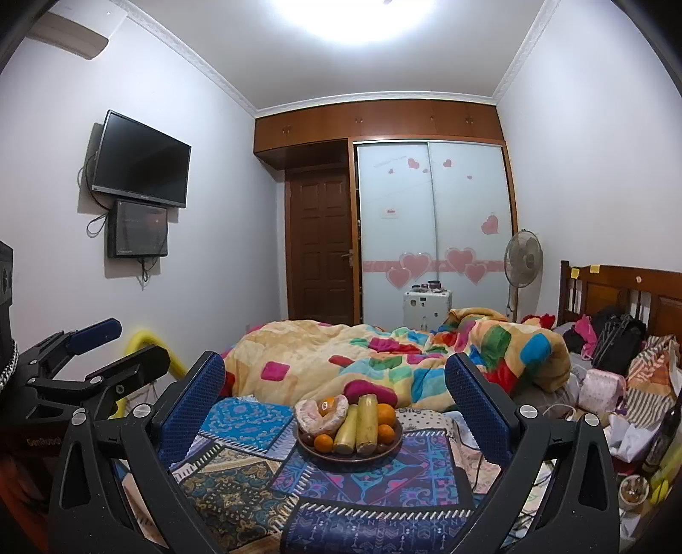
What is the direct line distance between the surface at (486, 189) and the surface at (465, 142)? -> 1.6 feet.
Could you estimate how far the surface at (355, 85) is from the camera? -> 6.5 feet.
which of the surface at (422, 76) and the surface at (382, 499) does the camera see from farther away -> The surface at (422, 76).
